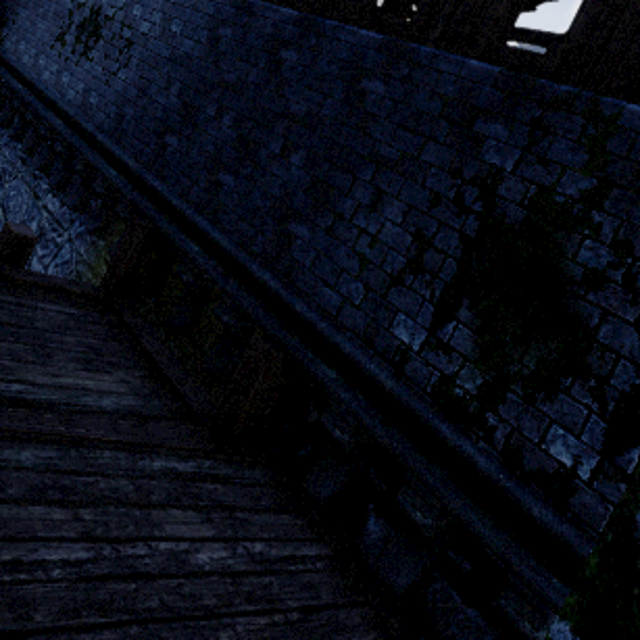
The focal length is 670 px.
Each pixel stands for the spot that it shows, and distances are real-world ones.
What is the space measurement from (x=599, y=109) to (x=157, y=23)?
7.23 meters

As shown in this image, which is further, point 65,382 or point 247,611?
point 65,382

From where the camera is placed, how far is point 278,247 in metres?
6.37

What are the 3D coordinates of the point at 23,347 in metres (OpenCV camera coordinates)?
(-2.59, 0.17, 6.47)

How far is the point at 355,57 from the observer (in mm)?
6100

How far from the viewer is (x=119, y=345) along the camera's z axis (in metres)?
7.44

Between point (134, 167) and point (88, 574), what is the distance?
5.68 m

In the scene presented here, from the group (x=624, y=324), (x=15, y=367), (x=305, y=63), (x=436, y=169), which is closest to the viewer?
(x=624, y=324)

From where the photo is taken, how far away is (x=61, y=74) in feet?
37.8

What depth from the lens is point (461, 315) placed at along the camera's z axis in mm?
4722

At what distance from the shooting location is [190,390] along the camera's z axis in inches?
275

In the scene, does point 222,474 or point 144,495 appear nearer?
point 144,495

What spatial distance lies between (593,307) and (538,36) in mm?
5726

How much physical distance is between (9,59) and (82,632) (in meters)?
12.9

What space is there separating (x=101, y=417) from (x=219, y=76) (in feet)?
13.6

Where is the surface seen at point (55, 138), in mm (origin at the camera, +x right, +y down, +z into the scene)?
(-4539, -3254, 11946)

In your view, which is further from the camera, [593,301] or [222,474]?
[222,474]

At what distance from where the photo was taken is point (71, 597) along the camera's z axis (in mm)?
4034

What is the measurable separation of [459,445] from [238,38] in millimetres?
5583

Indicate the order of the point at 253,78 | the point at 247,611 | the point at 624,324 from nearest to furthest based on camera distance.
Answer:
1. the point at 624,324
2. the point at 247,611
3. the point at 253,78

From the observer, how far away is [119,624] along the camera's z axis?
13.2ft

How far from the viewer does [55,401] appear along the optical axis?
588 centimetres

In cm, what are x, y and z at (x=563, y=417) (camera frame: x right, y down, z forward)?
(151, 58, 405)
